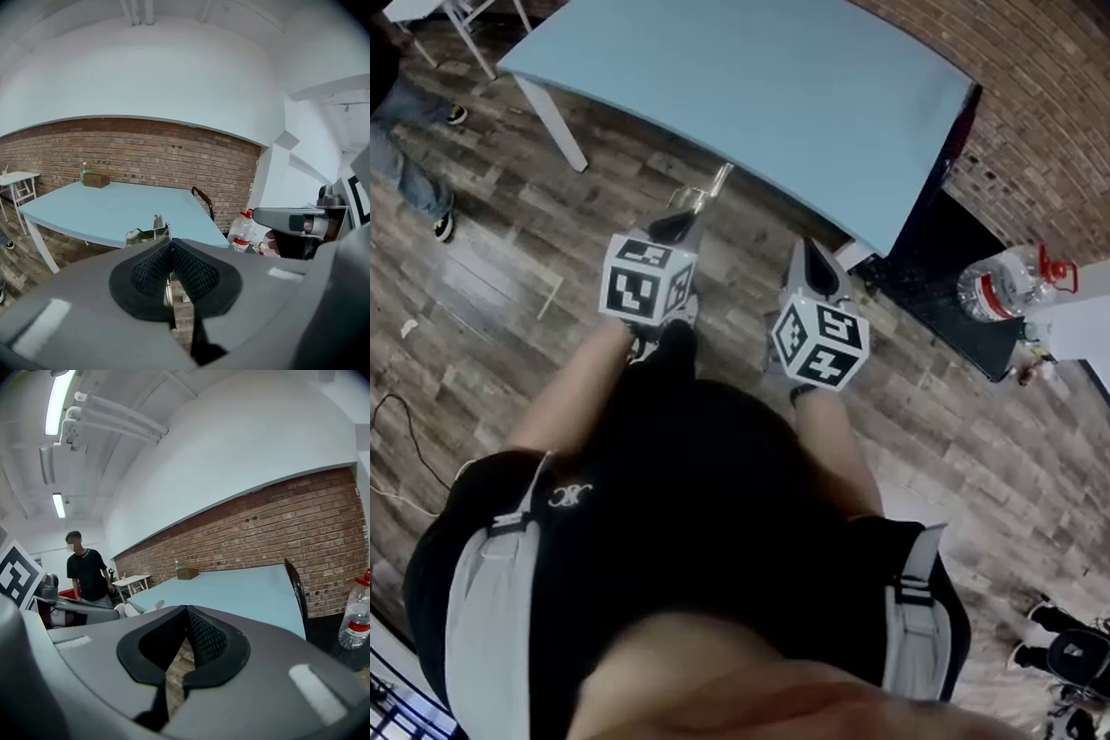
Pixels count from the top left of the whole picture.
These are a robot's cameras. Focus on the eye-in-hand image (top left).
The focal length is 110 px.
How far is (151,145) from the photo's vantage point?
0.98m

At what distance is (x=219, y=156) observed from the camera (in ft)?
3.81

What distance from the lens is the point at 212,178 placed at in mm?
1207

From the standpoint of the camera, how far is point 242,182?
4.298 ft

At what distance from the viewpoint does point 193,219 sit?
0.61 m

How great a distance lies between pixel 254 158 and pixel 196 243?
1.51 meters

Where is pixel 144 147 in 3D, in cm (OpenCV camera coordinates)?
(-39.0, -36.5, 97.4)

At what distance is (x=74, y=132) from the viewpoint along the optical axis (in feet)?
2.45

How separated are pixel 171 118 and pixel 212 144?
50.4 cm

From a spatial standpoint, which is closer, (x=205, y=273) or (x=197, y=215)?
(x=205, y=273)

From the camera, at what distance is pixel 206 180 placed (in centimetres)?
119.6

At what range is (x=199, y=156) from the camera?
3.659 feet

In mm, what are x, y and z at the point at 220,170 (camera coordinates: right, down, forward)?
(402, -165, 1204)

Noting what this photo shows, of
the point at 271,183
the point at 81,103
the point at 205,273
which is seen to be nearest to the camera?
the point at 205,273

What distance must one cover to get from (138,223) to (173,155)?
0.76 meters

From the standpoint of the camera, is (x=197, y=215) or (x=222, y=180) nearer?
(x=197, y=215)

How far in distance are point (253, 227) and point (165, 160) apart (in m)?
1.11
